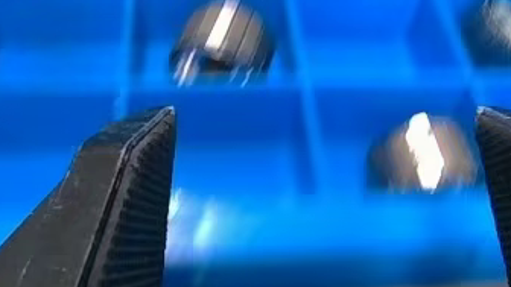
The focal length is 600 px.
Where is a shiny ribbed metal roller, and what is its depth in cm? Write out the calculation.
Pixel: (224, 43)
Edges: (177, 42), (271, 37)
Size in pixels = √((271 − 177)² + (42 − 37)²) = 94 px
Actual size ≈ 3.2 cm
Depth = focal length × actual size / size in pixels = 600 × 3.2 / 94 = 20.4 cm
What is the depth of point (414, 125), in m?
0.173
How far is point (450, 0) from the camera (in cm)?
21.7
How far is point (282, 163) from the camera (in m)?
0.189
